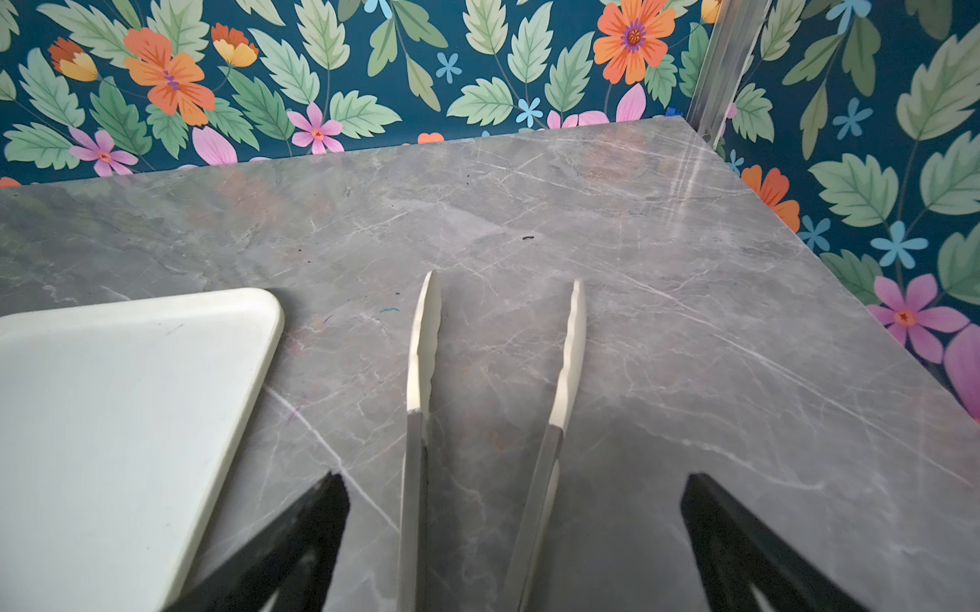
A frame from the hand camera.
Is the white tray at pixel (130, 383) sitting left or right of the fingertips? left
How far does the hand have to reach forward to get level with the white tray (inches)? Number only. 4.1
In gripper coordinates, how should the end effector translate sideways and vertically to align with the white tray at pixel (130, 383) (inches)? left 9.1, down 2.0
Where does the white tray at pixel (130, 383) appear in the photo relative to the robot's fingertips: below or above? above
